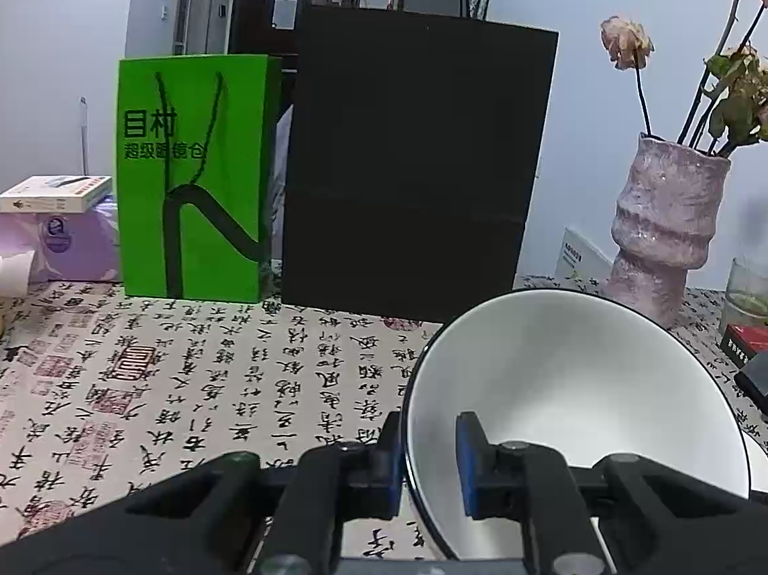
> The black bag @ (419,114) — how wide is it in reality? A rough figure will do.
261 mm.
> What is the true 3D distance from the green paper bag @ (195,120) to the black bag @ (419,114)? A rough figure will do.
240 mm.
